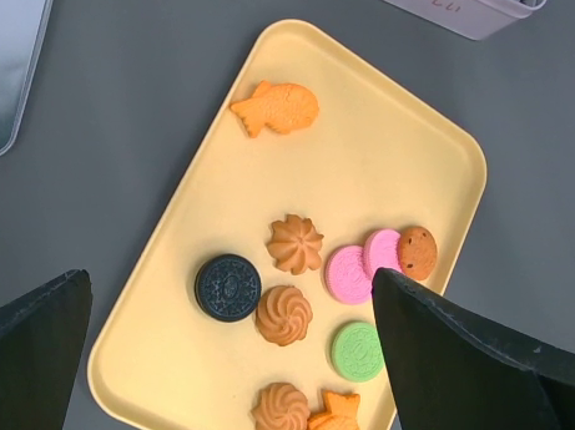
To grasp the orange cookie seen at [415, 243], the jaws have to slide right.
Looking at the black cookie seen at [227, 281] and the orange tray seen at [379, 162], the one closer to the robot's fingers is the black cookie.
